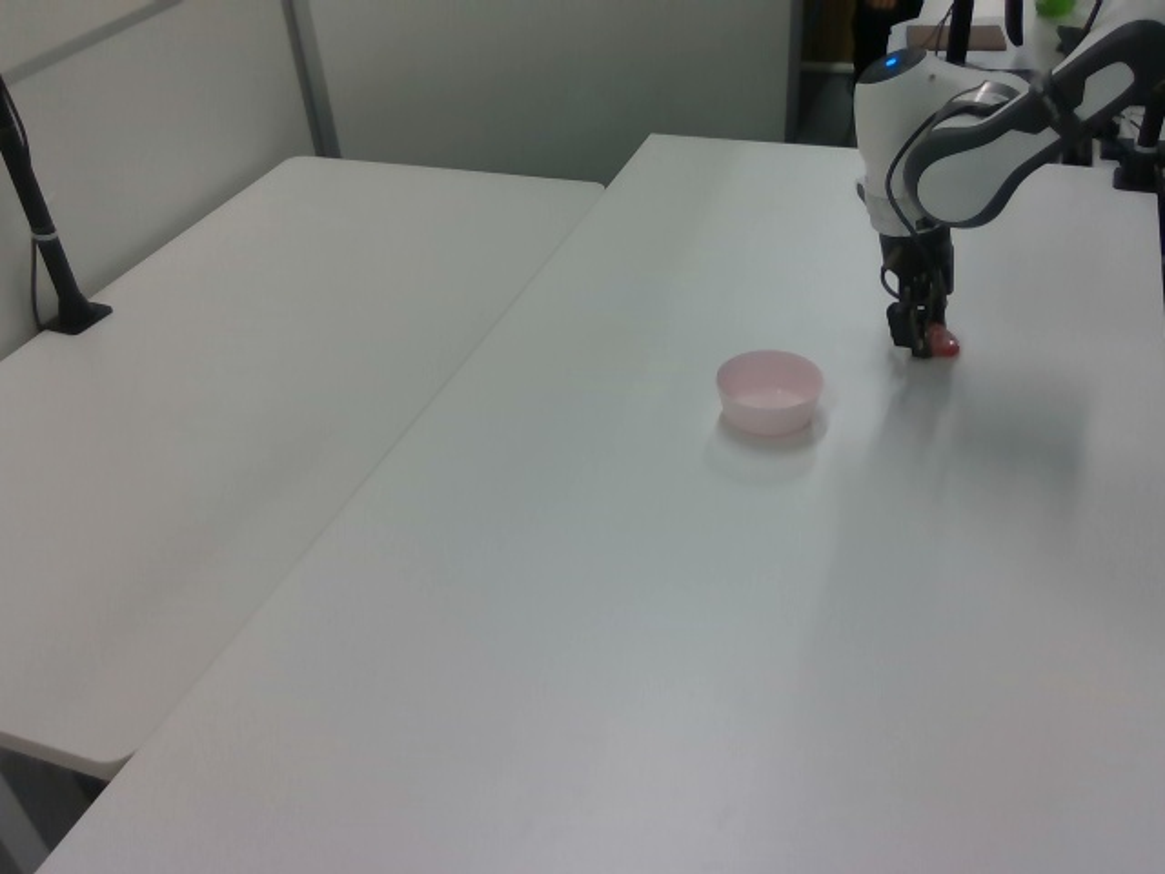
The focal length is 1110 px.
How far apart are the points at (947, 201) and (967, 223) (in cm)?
3.4
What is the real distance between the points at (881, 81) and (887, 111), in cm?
3.1
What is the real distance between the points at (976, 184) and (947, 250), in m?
0.207
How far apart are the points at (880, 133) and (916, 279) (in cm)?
18.7
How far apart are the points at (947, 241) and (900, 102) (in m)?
0.185
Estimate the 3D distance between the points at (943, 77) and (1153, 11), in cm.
21.5
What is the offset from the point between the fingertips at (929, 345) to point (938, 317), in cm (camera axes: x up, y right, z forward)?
3.2, 1.0, -0.3
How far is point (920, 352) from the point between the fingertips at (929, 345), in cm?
4.2
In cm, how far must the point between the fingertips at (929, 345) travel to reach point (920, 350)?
4.4
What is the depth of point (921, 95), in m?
1.091
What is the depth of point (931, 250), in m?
1.202
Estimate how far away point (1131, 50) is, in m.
0.904
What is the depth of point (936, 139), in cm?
102.6
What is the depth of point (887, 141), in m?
1.120
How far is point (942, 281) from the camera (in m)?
1.273
